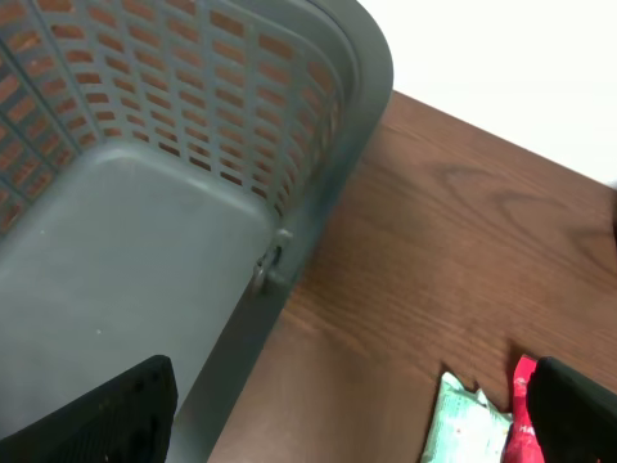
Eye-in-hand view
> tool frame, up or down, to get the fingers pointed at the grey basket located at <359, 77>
Up.
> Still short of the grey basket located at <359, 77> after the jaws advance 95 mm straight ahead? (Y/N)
Y.
